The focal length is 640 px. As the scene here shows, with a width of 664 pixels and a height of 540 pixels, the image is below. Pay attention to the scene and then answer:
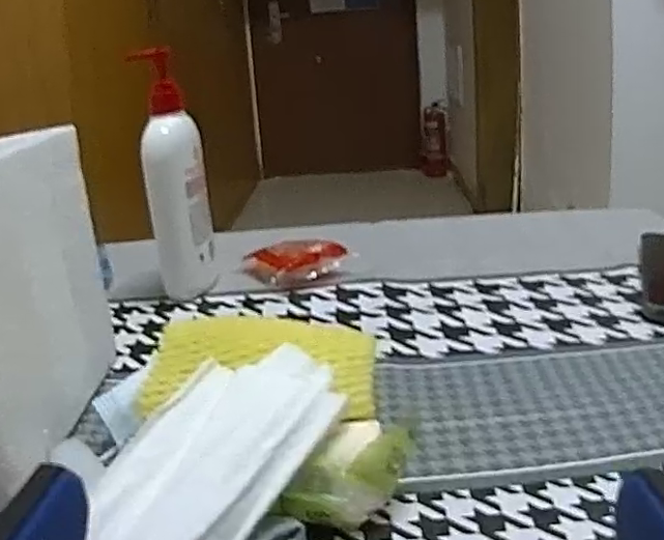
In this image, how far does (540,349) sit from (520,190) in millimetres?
1922

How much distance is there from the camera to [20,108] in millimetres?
1452

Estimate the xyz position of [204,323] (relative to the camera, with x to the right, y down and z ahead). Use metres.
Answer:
(-0.067, 0.028, 0.326)

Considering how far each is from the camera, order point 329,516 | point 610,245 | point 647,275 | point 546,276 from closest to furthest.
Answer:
point 329,516 → point 647,275 → point 546,276 → point 610,245

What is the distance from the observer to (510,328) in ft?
1.36

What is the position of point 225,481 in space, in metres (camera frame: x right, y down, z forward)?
(-0.041, 0.080, 0.230)

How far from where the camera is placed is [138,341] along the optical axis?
440 mm

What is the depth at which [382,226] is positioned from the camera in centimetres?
62.8

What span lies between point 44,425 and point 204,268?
0.23 meters

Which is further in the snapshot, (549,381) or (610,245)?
(610,245)

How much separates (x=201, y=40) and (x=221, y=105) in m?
0.45

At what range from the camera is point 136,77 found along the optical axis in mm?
1892

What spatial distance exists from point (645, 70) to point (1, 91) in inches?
61.54

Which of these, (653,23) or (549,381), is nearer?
(549,381)

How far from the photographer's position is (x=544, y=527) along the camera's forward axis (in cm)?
24.4

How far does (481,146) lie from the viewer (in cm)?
290.8

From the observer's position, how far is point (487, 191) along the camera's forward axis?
2974mm

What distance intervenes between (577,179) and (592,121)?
0.20 meters

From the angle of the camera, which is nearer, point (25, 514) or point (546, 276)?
point (25, 514)

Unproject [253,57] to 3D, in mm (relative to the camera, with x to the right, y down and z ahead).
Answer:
(-498, -1333, 3815)

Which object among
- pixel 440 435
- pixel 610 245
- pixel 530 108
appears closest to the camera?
pixel 440 435

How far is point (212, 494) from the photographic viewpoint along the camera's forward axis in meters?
0.23

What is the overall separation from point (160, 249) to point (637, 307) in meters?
0.36
